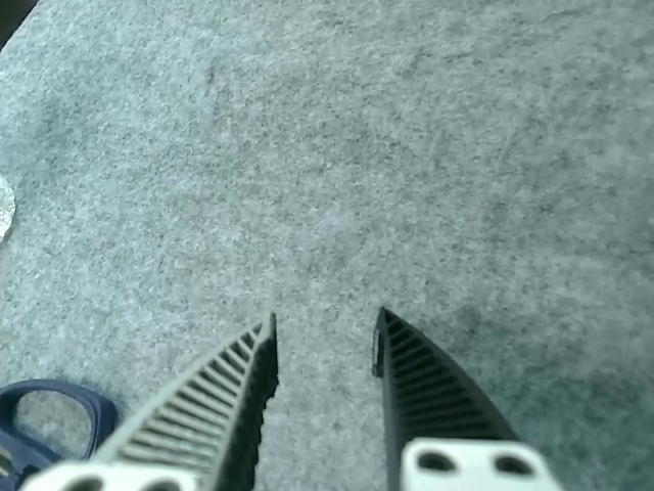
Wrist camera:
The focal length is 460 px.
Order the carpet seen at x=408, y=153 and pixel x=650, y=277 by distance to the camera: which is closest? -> Pixel x=650, y=277.
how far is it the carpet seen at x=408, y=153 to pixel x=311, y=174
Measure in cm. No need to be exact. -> Roughly 4 cm.
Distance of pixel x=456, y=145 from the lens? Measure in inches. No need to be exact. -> Roughly 7 in.
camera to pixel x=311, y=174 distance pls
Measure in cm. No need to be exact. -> Roughly 20 cm.
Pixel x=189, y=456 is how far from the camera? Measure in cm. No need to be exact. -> Roughly 8 cm.
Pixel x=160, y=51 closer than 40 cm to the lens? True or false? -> True.
